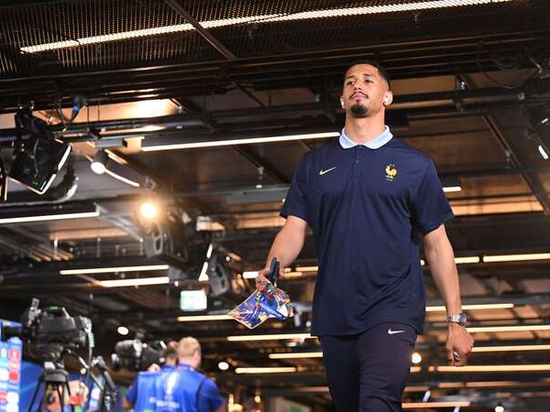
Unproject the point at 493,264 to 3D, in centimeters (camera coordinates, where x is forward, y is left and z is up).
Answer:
(1329, -248, -66)

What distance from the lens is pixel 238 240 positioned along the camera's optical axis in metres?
12.4

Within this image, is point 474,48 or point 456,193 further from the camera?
point 456,193

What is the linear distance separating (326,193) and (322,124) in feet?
15.5

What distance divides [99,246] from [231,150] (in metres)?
4.01

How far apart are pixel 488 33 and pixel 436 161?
4475 mm

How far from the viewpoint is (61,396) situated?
26.3ft

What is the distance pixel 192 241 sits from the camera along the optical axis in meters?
11.7

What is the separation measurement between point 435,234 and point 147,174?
769 centimetres

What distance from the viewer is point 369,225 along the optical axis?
3.33 metres

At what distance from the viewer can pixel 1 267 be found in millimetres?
13111

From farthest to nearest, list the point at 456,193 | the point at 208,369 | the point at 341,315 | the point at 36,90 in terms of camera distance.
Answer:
1. the point at 208,369
2. the point at 456,193
3. the point at 36,90
4. the point at 341,315

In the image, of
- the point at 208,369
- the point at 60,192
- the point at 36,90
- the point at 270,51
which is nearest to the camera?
the point at 270,51

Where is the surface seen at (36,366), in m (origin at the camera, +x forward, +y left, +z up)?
(14.26, 2.89, -1.95)

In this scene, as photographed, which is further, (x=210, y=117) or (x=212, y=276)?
(x=212, y=276)

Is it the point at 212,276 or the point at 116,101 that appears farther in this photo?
the point at 212,276

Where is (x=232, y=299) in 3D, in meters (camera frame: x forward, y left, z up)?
(12.99, 0.47, -1.04)

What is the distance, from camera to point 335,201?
3.41m

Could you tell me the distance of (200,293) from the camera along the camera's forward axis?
12996 mm

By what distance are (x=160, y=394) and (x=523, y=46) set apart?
9.83 ft

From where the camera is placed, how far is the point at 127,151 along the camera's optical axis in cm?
1036

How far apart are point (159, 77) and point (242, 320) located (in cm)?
443

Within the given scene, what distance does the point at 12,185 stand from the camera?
11.1 metres
